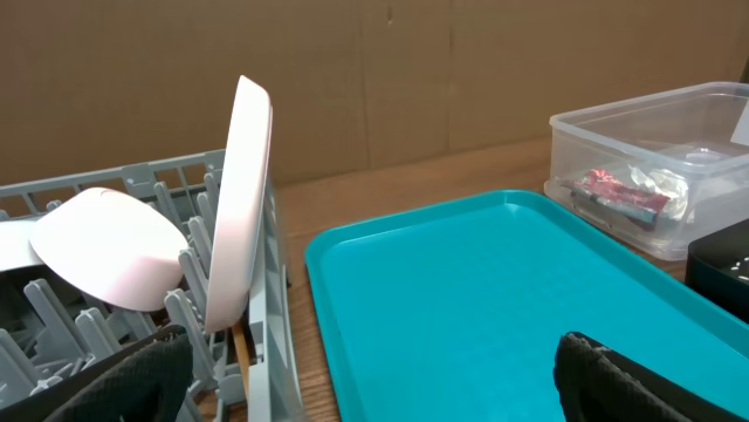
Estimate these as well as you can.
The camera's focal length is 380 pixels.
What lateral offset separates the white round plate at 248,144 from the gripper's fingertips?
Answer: 69 mm left
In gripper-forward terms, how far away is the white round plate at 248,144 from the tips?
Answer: About 132 mm
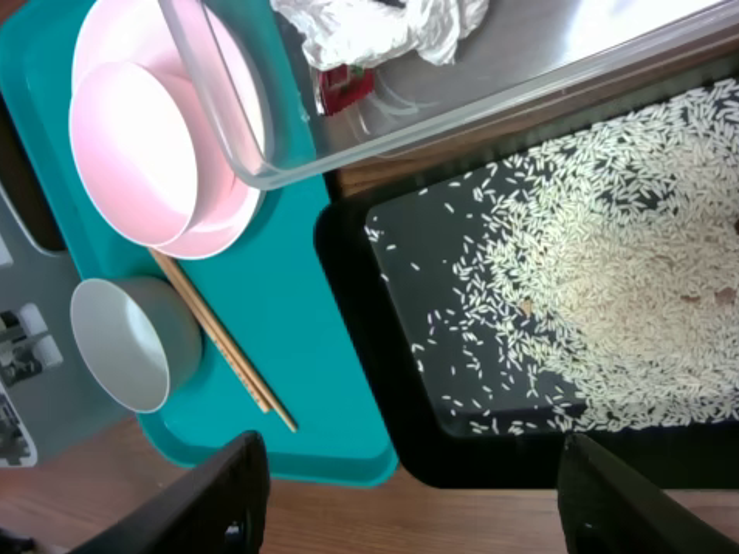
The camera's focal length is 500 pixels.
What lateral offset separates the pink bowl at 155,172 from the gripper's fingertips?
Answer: 197 mm left
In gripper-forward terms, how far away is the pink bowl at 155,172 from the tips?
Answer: About 308 mm
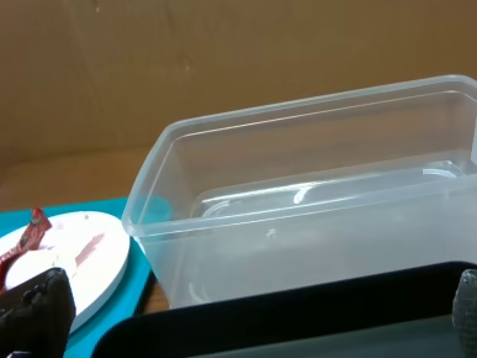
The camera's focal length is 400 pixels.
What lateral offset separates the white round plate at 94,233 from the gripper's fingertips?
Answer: 180 mm left
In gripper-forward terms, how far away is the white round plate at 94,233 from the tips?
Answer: About 273 mm
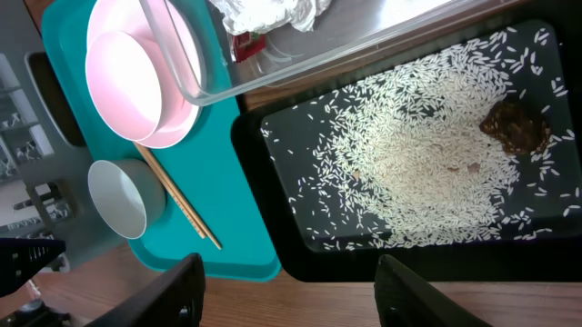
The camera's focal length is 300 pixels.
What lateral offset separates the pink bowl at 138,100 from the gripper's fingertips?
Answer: 197 mm left
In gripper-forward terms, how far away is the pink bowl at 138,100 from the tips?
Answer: About 307 mm
